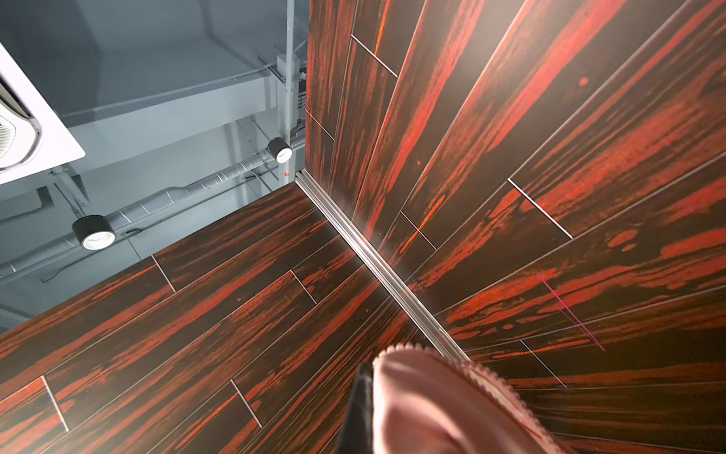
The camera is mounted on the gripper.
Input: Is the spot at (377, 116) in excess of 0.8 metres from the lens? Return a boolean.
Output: false
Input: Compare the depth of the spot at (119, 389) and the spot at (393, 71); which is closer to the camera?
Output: the spot at (393, 71)
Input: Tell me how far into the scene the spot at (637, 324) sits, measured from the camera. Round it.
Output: about 0.35 metres
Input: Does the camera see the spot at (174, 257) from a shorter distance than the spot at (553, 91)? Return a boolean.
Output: false
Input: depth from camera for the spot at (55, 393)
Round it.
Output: about 0.52 metres
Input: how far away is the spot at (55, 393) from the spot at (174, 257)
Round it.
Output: about 0.28 metres
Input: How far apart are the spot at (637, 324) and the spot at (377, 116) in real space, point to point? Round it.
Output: about 0.49 metres
